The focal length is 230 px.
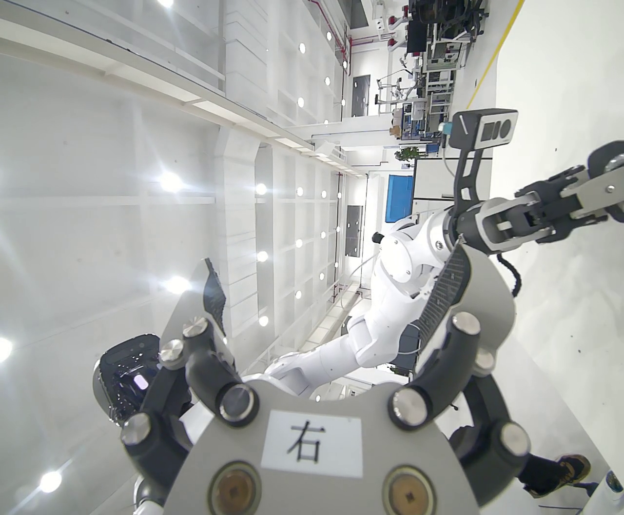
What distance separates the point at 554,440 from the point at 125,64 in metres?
5.24

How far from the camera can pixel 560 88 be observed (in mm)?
288

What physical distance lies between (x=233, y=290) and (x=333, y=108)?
5.44m

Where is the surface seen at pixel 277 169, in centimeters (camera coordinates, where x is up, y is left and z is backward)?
(167.1, 97.1, -506.3)

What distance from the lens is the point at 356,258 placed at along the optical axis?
24.862 feet

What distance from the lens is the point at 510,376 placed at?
1.90 m

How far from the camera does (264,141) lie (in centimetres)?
458.8

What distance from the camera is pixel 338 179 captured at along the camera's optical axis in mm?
7338

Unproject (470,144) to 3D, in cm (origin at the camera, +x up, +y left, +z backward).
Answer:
(10.0, -14.4, -22.6)

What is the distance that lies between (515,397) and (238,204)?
4545mm

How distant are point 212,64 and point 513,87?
16.577 feet

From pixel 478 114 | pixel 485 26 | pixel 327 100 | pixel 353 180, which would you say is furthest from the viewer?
pixel 353 180

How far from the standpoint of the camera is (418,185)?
2350 millimetres

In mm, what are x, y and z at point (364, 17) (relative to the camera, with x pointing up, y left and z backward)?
(6240, -1105, -6033)

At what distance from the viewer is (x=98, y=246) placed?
131.78 inches

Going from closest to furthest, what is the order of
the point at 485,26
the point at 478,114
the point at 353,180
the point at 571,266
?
the point at 478,114
the point at 571,266
the point at 485,26
the point at 353,180

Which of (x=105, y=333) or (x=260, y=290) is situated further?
(x=260, y=290)

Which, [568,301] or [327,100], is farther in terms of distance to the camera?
[327,100]

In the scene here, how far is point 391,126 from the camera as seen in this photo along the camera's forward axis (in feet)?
17.20

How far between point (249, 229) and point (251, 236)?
163mm

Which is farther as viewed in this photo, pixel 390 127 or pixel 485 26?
pixel 390 127

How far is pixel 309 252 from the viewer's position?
6511mm

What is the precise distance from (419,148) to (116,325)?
721.4cm
